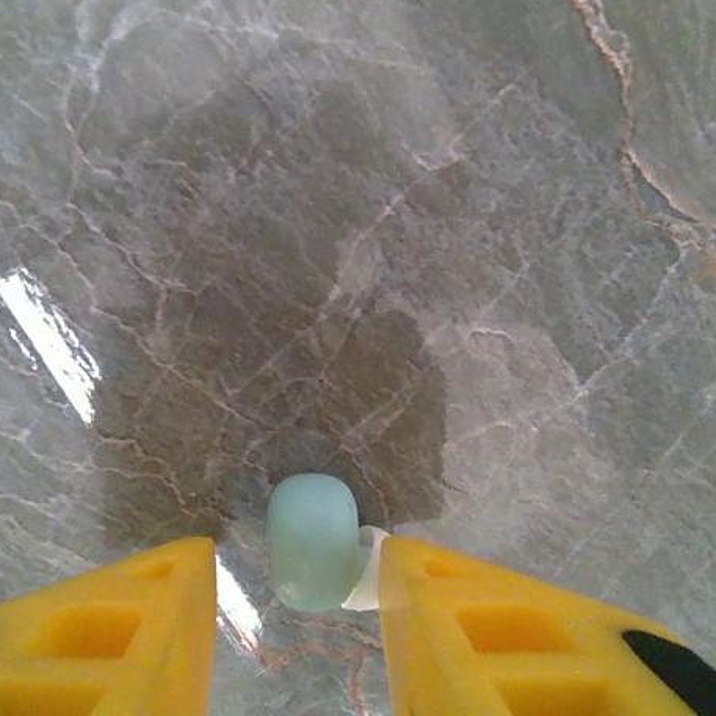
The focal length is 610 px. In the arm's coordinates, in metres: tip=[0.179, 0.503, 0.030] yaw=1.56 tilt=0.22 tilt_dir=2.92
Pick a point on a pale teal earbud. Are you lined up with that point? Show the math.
Pale teal earbud: at (312, 538)
Spot straight below the gripper: (300, 565)
Error right in the image ≈ 0.001 m
Error up in the image ≈ 0.006 m
Image right, in the arm's axes = (cos(yaw), sin(yaw)) = (cos(1.56), sin(1.56)) = (0.011, 1.000)
Image up, in the arm's axes = (-sin(yaw), cos(yaw)) = (-1.000, 0.011)
Move = error right × image right + error up × image up = 0.001 × (0.011, 1.000) + 0.006 × (-1.000, 0.011) = (-0.006, 0.001) m
Goal = tip + move = (0.179, 0.503) + (-0.006, 0.001) = (0.173, 0.504) m
Distance to move = √((-0.006)² + 0.001²) = 0.006 m
Lined up (within 0.02 m)? 0.006 < 0.02, so yes
